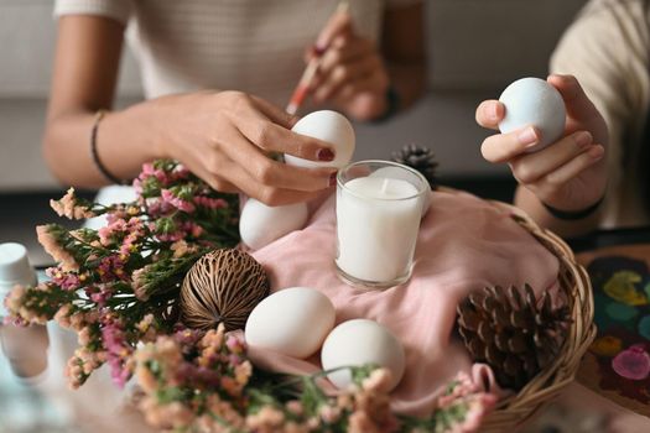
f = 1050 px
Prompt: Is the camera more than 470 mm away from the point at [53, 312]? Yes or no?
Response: yes

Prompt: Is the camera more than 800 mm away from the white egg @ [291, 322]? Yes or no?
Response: no

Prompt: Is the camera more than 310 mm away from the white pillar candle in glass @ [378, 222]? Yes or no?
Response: yes

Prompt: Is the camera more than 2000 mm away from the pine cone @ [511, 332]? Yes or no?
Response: no

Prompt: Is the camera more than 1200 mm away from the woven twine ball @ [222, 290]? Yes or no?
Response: no

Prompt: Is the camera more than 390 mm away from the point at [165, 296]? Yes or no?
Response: yes

